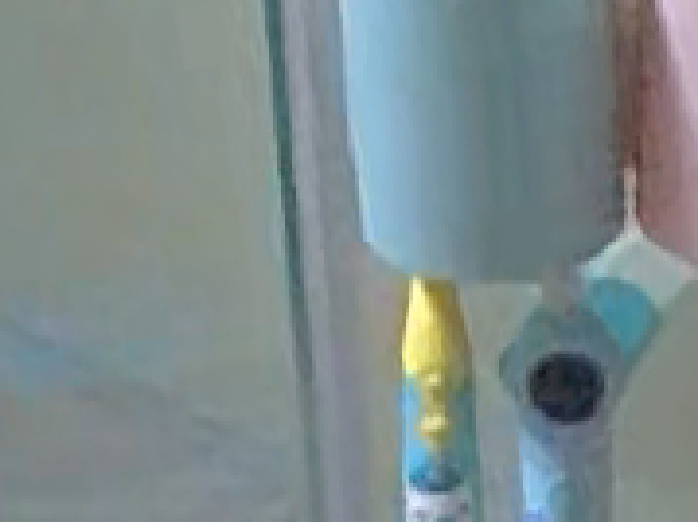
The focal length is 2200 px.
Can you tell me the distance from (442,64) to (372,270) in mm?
185

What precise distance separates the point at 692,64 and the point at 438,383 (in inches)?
5.32

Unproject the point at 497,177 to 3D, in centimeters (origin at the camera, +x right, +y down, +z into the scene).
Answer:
(5.1, -2.9, 76.8)

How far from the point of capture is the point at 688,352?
1.880ft

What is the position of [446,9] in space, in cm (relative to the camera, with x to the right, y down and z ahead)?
(2.8, -7.2, 63.5)

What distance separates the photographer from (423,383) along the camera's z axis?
1.977ft

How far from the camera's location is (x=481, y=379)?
59.1 cm

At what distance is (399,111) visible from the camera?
729mm

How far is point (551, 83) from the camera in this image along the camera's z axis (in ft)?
2.308

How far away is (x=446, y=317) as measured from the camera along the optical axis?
22.96 inches

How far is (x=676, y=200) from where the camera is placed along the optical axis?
542mm

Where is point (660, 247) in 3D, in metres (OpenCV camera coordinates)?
(0.078, -0.003, 0.548)

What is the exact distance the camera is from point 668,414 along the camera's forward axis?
589 millimetres

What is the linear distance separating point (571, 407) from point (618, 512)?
0.125 feet

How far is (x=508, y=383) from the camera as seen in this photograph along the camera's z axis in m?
0.590
